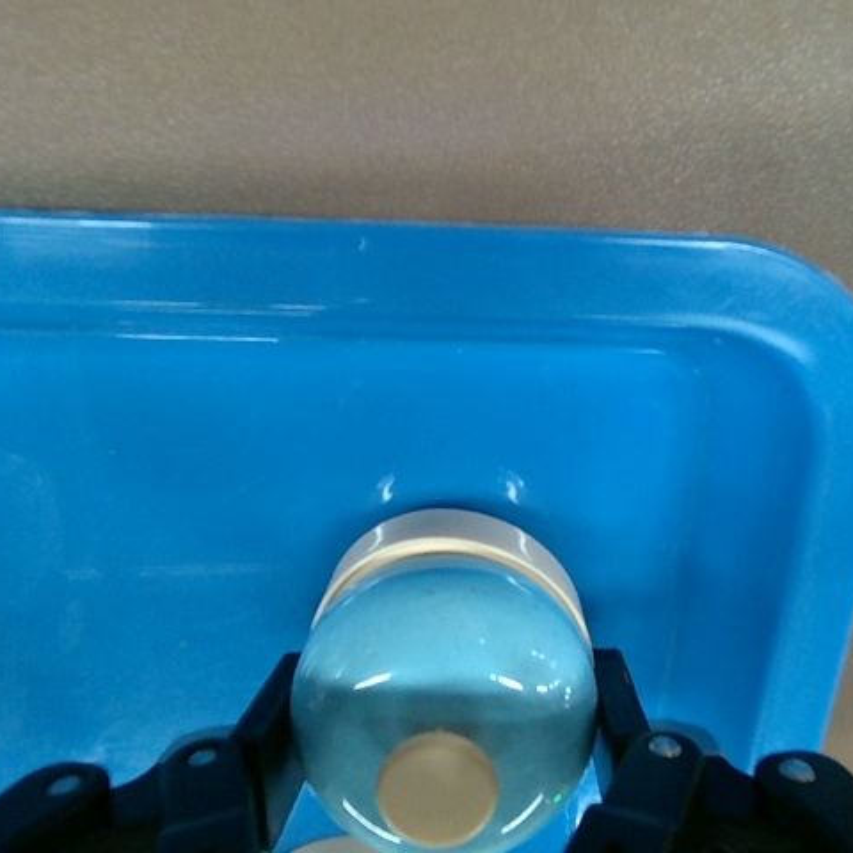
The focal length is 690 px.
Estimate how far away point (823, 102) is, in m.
0.126
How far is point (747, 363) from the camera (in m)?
0.123
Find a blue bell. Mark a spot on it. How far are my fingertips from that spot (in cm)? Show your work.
Where the fingertips would meet: pixel (451, 679), depth ≈ 16.4 cm
Blue bell: pixel (443, 713), depth ≈ 11.6 cm
Ahead = object depth - fingertip depth = 11.6 - 16.4 = -4.8 cm
Right of the fingertips ≈ 0.2 cm
Down from the fingertips ≈ -1.2 cm
Distance = √(ahead² + right² + down²) = √((-4.8)² + 0.2² + (-1.2)²) = 5.0 cm
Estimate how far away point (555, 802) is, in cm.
12.5
